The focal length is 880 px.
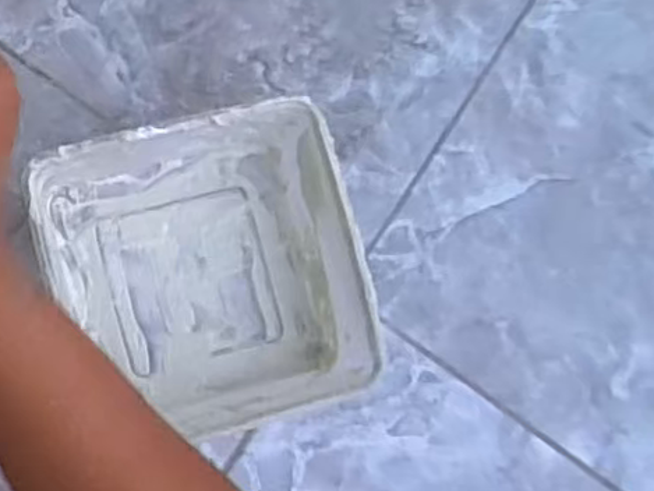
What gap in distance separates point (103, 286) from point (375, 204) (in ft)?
0.662

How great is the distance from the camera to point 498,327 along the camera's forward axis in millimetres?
675

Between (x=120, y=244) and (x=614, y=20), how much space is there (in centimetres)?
40.0

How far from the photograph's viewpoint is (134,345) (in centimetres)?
57.3

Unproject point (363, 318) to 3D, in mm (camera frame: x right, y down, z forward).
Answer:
(19, 47, 572)

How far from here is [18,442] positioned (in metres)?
0.362

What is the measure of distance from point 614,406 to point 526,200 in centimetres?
16.4

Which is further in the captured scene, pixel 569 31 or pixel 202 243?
pixel 569 31

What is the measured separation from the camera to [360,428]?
629 millimetres

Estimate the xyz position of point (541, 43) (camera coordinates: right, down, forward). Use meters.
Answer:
(0.150, -0.147, 0.698)

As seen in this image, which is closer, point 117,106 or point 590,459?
point 117,106

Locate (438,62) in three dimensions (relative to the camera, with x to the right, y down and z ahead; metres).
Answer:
(0.074, -0.131, 0.667)

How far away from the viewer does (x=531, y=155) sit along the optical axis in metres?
0.688

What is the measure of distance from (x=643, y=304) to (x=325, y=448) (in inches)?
10.67

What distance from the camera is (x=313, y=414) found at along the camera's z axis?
2.027 ft

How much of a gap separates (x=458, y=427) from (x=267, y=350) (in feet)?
0.497

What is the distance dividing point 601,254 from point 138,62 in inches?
14.66

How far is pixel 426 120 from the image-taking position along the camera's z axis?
0.660m

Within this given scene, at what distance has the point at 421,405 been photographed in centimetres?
64.8

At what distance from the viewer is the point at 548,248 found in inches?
27.38

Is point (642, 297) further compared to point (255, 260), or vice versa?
point (642, 297)
